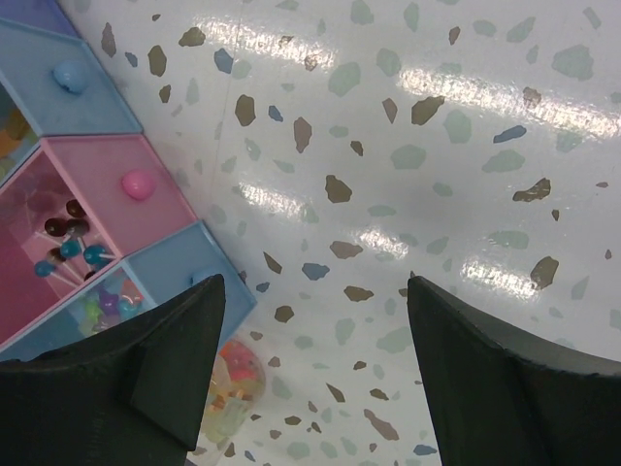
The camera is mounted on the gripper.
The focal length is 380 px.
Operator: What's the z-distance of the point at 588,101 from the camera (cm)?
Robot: About 18.9 cm.
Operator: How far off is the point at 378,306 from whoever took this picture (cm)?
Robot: About 25.0 cm.
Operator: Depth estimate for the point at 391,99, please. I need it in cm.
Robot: About 21.6 cm.
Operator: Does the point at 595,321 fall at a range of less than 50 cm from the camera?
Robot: Yes.
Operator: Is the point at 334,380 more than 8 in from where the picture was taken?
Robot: Yes.
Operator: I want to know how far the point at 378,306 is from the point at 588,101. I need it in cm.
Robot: About 16.0 cm.
